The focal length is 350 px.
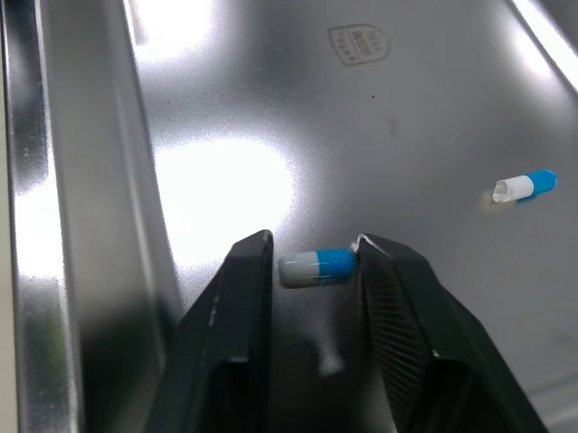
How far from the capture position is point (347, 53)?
13.2 cm

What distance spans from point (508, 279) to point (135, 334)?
0.351 feet

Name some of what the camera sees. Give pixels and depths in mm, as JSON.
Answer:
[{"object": "blue-white capsule", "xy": [315, 267], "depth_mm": 99}]

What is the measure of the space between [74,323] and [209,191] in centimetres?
5.0

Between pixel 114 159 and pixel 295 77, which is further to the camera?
pixel 295 77

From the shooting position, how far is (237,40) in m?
0.129

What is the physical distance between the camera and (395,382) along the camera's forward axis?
0.071 m

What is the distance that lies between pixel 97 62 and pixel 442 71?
0.401 ft

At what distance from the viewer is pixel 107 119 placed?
0.103 m

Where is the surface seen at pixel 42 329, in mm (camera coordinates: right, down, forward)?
(-48, 22, 69)

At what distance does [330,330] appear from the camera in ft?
0.317

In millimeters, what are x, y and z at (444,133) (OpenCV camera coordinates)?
(55, -30, 123)

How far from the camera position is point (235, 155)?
11.2 cm

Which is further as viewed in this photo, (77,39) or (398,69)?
(398,69)

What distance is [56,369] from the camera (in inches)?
2.62

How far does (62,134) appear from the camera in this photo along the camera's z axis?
0.092 m

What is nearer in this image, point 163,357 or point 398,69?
point 163,357

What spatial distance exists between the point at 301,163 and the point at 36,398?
0.087 meters
